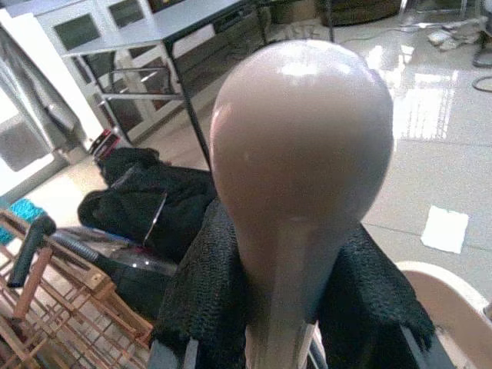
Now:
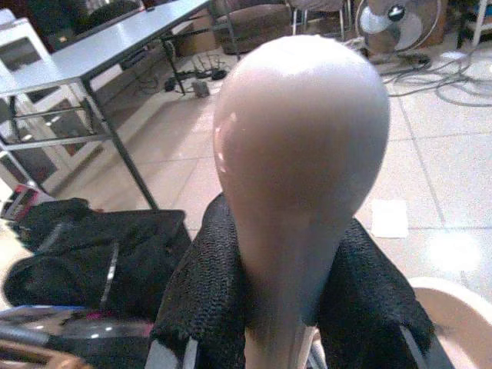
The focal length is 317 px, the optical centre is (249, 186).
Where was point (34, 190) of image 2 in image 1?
[117, 136]
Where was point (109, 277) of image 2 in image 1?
[154, 221]
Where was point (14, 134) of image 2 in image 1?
[110, 85]
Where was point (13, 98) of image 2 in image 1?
[113, 53]
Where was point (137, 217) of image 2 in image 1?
[191, 175]
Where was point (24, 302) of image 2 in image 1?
[90, 224]
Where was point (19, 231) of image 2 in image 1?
[102, 167]
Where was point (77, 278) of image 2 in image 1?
[129, 216]
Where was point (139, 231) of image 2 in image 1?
[189, 187]
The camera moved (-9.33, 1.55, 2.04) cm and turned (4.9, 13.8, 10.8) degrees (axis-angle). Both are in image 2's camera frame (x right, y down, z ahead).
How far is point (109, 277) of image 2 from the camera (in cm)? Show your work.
Same point in image 1: (154, 221)
Lens distortion: small
Corrected for the turn = (154, 221) rotated by (-4.9, -13.8, -10.8) degrees = (73, 281)
Parallax in x = 73 - 109 = -36 px
Pixels from centre = 73 - 249 = -176 px
Depth = (focal length · move right - pixels from centre · move ahead) / parallax = (317 · (-9.33) - (-176) · 2.04) / (-36) = (-2957.61 - (-359.04)) / (-36) = -2598.57 / (-36) = 72.2 cm
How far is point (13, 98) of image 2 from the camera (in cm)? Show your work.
Same point in image 1: (113, 53)
Lens distortion: small
Corrected for the turn = (113, 53) rotated by (-4.9, -13.8, -10.8) degrees = (-8, 104)
Parallax in x = -8 - 13 = -21 px
Pixels from centre = -8 - 249 = -257 px
Depth = (focal length · move right - pixels from centre · move ahead) / parallax = (317 · (-9.33) - (-257) · 2.04) / (-21) = (-2957.61 - (-524.28)) / (-21) = -2433.33 / (-21) = 115.9 cm
